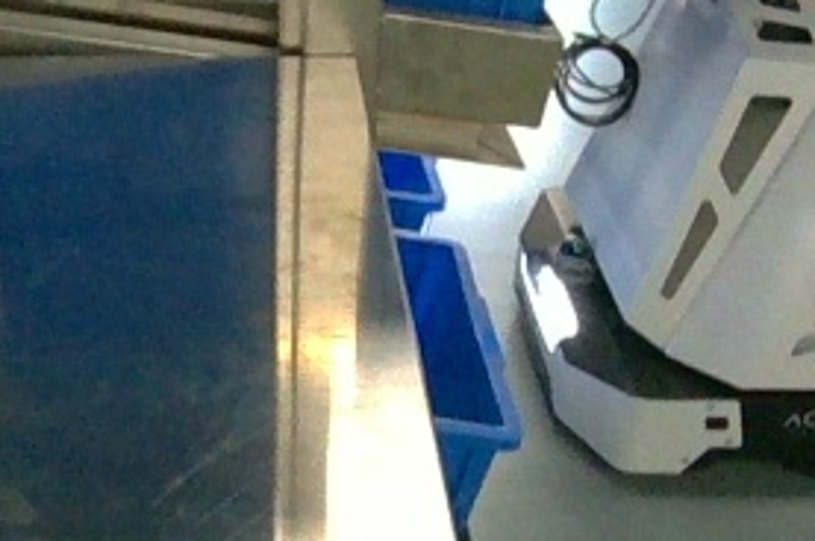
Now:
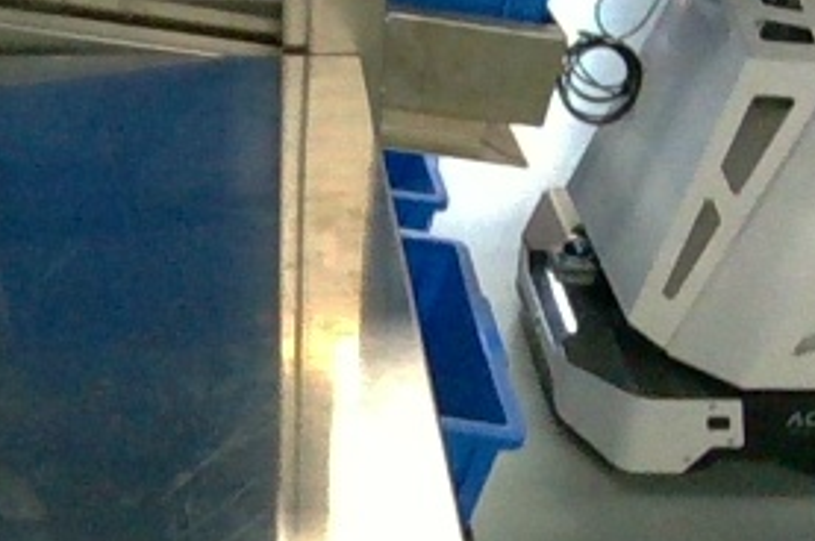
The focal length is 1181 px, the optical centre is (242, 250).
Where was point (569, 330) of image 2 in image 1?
[566, 331]
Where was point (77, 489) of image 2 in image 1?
[71, 493]
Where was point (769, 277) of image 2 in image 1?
[767, 278]
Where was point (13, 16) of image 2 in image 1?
[8, 17]
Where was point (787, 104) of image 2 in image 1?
[784, 104]
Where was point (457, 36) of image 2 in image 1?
[454, 37]
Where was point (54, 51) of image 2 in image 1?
[49, 52]
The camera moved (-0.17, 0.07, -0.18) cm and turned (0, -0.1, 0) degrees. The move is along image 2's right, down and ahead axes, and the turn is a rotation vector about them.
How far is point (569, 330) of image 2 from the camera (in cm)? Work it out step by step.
Same point in image 1: (566, 331)
Lens distortion: small
Corrected for the turn = (566, 331) rotated by (0, 0.1, 0) degrees = (568, 331)
Parallax in x = 568 - 569 = -1 px, too small to triangulate
Depth by eye ~ 160.5 cm
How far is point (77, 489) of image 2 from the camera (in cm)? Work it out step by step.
Same point in image 1: (71, 493)
Lens distortion: small
Corrected for the turn = (71, 493) rotated by (0, 0.1, 0) degrees = (73, 493)
Parallax in x = 73 - 77 = -4 px, too small to triangulate
Depth by eye ~ 40.4 cm
